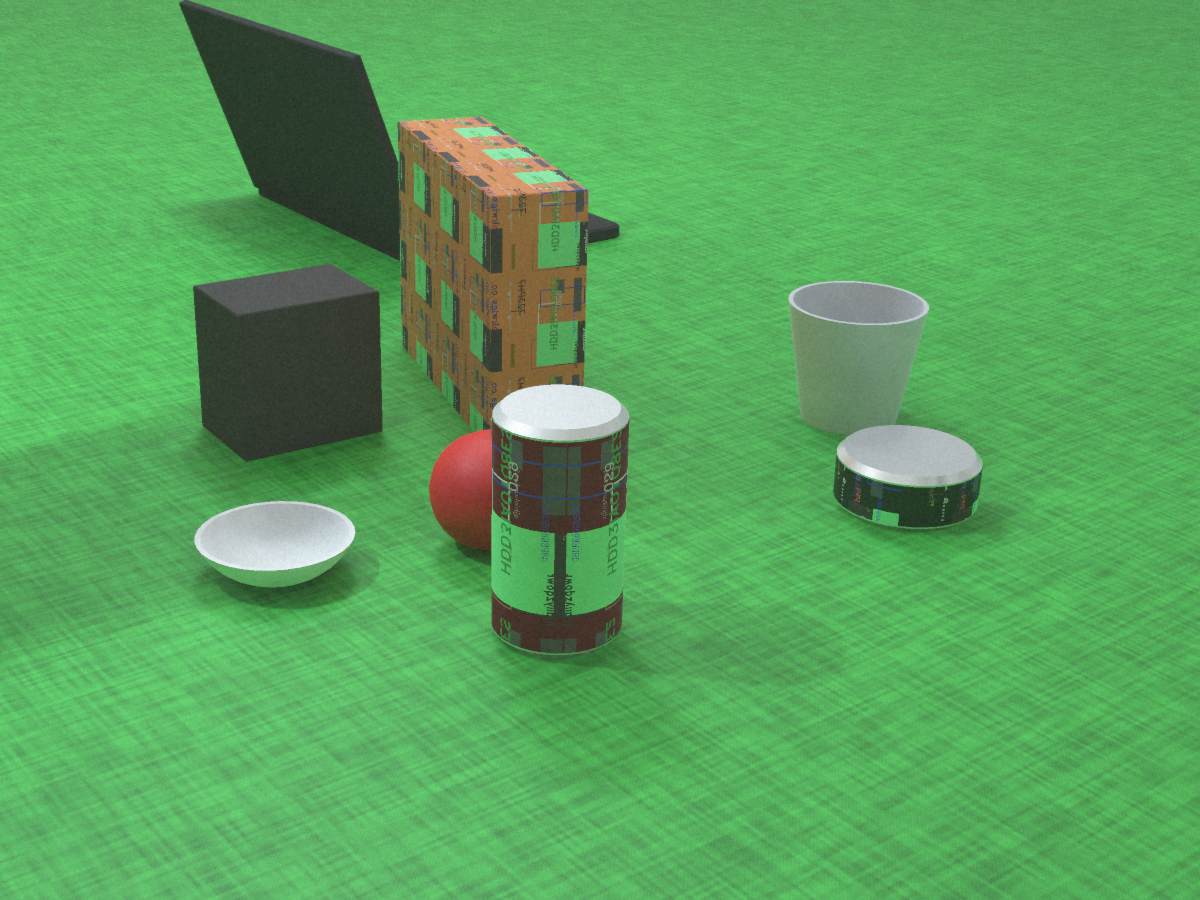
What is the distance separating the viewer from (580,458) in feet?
2.653

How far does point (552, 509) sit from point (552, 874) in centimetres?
18.7

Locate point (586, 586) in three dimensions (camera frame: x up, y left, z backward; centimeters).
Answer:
(-6.6, 0.7, -83.7)

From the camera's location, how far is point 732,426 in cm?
113.7

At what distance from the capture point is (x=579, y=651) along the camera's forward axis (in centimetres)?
85.0

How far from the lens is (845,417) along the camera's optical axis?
1123 mm

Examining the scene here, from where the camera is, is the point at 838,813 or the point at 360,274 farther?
the point at 360,274

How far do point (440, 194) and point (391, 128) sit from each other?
0.817m

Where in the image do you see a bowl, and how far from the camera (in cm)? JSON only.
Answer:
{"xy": [275, 542], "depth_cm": 95.2}

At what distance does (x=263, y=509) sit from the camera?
95.7 centimetres

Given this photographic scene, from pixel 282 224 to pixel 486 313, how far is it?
54.6 cm

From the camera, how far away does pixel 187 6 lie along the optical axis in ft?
4.977

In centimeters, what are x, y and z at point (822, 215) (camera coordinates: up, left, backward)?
(22.0, -20.8, -162.3)

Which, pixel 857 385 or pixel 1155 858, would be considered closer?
pixel 1155 858

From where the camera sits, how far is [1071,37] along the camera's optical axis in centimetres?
257.9

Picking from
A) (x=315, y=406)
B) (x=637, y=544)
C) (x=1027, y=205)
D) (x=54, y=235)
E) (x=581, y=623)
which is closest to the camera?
(x=581, y=623)

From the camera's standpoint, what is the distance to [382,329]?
1294mm

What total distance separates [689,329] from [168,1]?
1.641 meters

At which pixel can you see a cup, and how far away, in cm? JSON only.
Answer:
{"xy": [854, 356], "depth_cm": 109.8}
